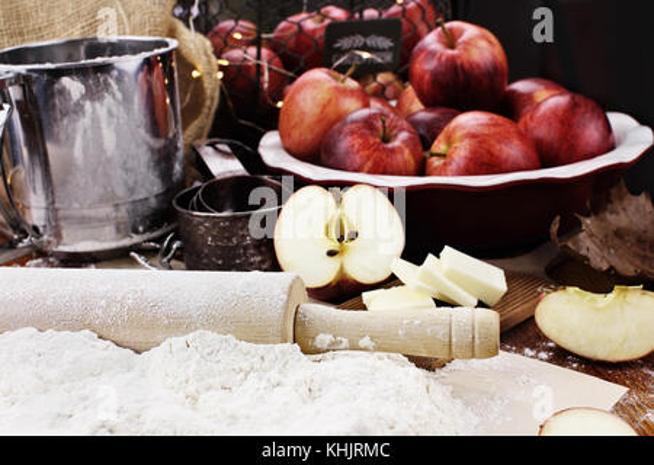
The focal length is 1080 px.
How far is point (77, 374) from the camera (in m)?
0.560
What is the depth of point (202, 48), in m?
0.878
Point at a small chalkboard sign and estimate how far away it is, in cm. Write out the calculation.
Position in the image: (364, 42)
Endpoints: (324, 48), (400, 41)
Apparent size = √((400 - 324)² + (48 - 41)²) = 76 px
Physical size ≈ 5.9 cm
Distance from the camera = focal length × physical size / apparent size = 1080 × 5.9 / 76 = 83.8 cm
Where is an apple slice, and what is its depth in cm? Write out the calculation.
Position in the image: (339, 239)
Endpoints: (275, 241), (403, 236)
Apparent size = √((403 - 275)² + (241 - 236)²) = 128 px
Physical size ≈ 8.2 cm
Distance from the camera = focal length × physical size / apparent size = 1080 × 8.2 / 128 = 69.2 cm
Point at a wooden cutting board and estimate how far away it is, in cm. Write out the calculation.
Position in the image: (506, 307)
Endpoints: (340, 308), (554, 288)
Apparent size = √((554 - 340)² + (308 - 288)²) = 215 px
Physical size ≈ 13.3 cm
Distance from the camera = focal length × physical size / apparent size = 1080 × 13.3 / 215 = 66.8 cm
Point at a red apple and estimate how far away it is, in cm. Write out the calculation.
Position in the image: (481, 147)
Endpoints: (430, 150), (535, 147)
Apparent size = √((535 - 430)² + (150 - 147)²) = 105 px
Physical size ≈ 7.0 cm
Distance from the camera = focal length × physical size / apparent size = 1080 × 7.0 / 105 = 72.0 cm
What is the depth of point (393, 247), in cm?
69.5
